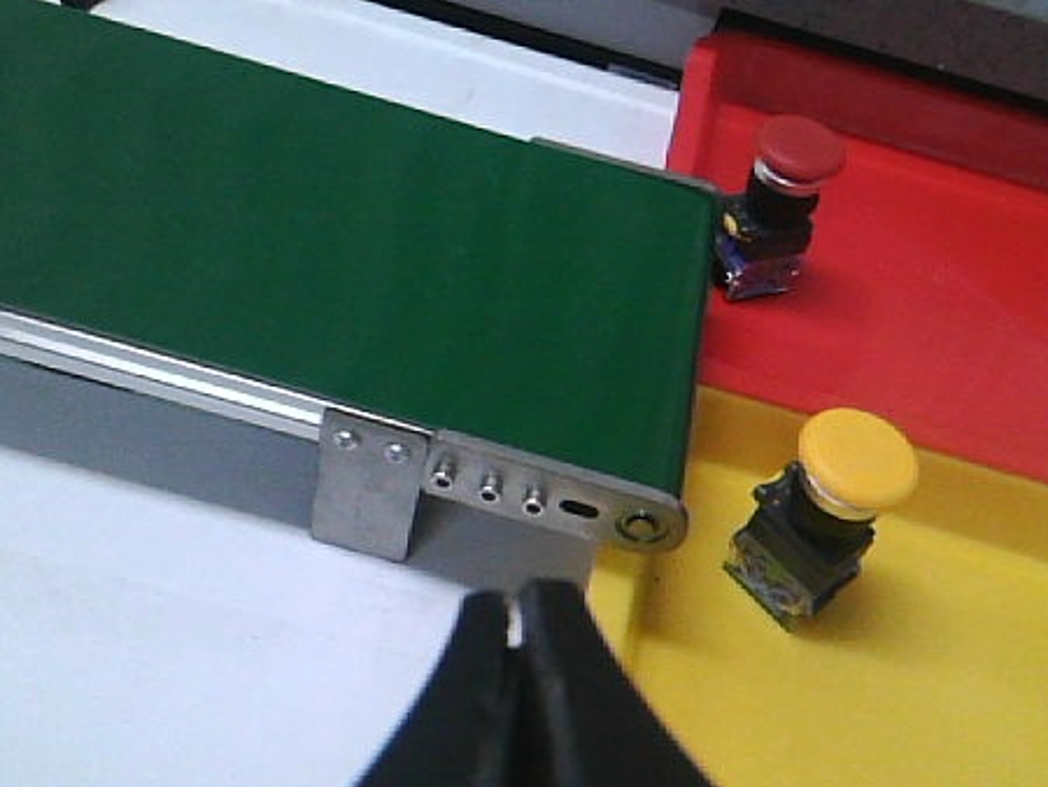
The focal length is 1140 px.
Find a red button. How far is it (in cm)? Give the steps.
Location: (797, 147)
Edges: (763, 130), (840, 169)
Size in the image = √((840 − 763)² + (169 − 130)²) = 86 px
Actual size ≈ 3.5 cm
Distance = focal length × actual size / size in the image = 1140 × 3.5 / 86 = 46.4 cm
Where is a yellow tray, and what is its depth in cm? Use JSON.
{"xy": [1004, 746], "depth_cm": 38.3}
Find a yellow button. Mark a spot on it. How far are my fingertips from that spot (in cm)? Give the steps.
Where the fingertips would meet: pixel (543, 678), depth ≈ 11.7 cm
Yellow button: pixel (855, 455), depth ≈ 35.5 cm
Ahead = object depth − fingertip depth = 35.5 − 11.7 = 23.8 cm
Right of the fingertips ≈ 10.3 cm
Down from the fingertips ≈ -0.4 cm
Total distance = √(ahead² + right² + down²) = √(23.8² + 10.3² + (-0.4)²) = 25.9 cm
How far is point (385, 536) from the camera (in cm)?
38.0
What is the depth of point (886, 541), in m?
0.432
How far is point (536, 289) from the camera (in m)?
0.390
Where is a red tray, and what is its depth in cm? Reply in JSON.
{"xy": [1030, 287], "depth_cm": 54.9}
